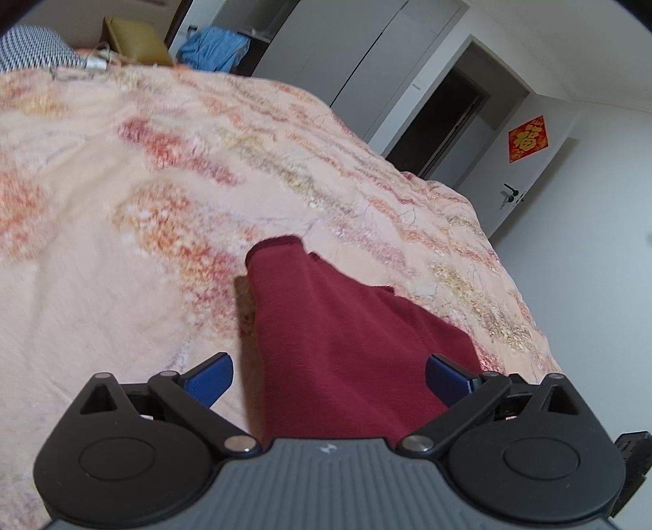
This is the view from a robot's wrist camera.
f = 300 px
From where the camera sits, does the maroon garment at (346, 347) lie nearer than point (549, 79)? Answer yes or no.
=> Yes
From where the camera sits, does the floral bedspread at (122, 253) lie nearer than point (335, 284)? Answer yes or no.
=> Yes
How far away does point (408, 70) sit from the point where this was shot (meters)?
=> 2.139m
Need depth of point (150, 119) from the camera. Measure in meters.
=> 0.406m
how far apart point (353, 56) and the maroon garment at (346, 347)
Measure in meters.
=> 2.762m
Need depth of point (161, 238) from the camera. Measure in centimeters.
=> 23.8cm
